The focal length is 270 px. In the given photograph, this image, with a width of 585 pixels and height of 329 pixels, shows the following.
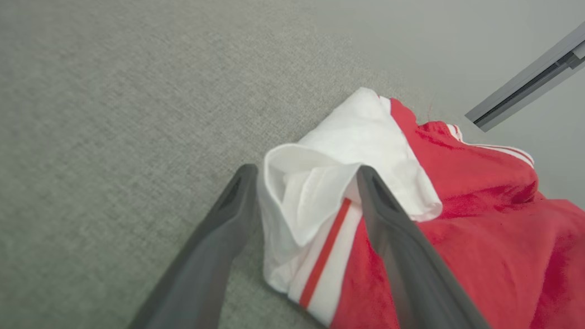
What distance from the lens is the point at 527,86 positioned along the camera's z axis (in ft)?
1.747

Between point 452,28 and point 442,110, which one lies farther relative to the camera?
point 452,28

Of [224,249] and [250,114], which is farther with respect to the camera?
[250,114]

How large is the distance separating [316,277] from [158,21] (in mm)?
169

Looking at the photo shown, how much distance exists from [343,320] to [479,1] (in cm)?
62.9

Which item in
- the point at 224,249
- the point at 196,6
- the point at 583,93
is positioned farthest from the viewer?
the point at 583,93

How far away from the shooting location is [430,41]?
0.558 m

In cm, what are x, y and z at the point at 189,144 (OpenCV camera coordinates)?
(-4.7, -0.9, 12.9)

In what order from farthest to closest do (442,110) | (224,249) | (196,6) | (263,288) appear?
(442,110), (196,6), (263,288), (224,249)

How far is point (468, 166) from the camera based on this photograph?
191 millimetres

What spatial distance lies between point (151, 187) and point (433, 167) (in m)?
0.169

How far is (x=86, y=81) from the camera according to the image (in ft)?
0.412

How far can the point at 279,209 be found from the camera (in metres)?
0.110

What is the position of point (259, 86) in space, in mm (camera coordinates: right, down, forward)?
(-20, -49, 171)

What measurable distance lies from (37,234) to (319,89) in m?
0.166

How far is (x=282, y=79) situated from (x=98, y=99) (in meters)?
0.103

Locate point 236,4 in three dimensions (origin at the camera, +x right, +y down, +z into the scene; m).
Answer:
(-0.045, -0.129, 0.220)

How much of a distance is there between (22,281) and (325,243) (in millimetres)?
97

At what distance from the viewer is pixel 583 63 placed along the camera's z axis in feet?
1.512

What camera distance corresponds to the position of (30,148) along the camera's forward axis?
103mm

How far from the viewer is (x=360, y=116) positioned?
0.535 feet

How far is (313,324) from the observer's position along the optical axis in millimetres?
108

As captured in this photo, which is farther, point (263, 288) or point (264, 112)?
point (264, 112)
